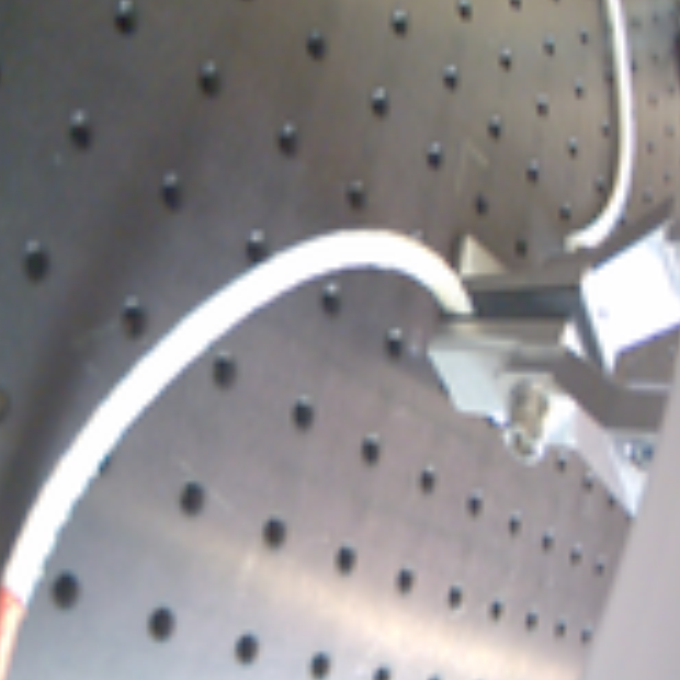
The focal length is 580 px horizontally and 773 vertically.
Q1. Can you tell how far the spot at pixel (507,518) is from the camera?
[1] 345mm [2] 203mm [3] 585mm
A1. 2

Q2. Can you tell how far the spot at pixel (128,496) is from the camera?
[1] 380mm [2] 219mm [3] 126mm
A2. 3

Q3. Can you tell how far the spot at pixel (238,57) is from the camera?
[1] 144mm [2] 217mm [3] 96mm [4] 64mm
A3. 1

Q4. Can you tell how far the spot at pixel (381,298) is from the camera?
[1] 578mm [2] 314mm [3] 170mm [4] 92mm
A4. 3

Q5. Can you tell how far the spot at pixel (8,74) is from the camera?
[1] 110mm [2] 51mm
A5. 1

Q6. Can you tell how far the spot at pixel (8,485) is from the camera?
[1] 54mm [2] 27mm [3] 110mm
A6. 3

